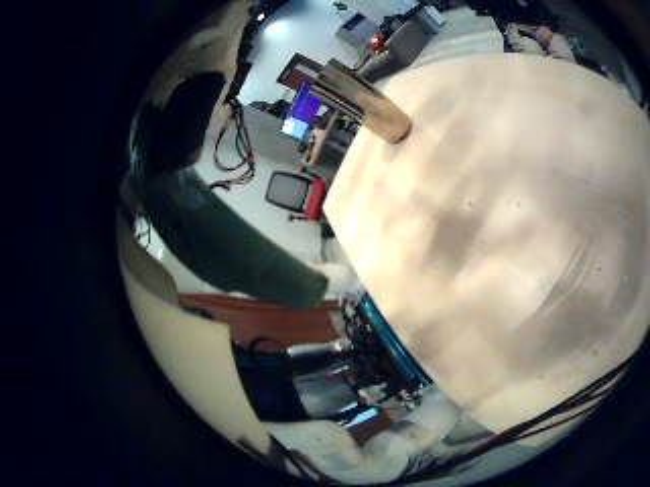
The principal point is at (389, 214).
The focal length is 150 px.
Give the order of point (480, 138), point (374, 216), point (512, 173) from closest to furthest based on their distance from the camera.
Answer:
point (512, 173) < point (480, 138) < point (374, 216)

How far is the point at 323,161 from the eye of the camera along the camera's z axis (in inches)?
88.10

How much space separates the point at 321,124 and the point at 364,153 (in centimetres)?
122.5

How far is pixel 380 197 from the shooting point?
411mm

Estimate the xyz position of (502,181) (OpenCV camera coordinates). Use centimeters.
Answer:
(18.4, -5.4, 21.1)

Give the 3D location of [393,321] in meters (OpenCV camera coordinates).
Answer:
(0.006, 0.232, 0.287)

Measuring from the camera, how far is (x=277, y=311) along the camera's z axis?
1.117 m

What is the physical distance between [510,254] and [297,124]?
88.59 inches

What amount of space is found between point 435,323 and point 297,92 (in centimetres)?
224.0

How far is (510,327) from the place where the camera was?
0.147m

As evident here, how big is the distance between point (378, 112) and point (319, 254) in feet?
7.480

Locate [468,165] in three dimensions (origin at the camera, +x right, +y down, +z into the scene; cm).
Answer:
(14.7, -9.3, 26.0)

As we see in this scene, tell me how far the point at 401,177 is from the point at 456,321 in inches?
13.00

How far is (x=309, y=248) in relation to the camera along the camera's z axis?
6.716 feet

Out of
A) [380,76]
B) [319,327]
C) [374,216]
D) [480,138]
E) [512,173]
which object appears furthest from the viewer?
[380,76]

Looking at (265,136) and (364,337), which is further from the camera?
(265,136)

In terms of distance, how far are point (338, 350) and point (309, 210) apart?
1.540m

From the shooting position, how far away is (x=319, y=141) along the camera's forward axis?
1.186 meters

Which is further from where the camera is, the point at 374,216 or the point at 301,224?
the point at 301,224

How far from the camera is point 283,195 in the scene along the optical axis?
160.4 cm

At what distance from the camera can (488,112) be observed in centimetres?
24.5

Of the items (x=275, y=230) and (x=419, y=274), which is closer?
(x=419, y=274)

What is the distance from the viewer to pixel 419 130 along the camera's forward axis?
373mm
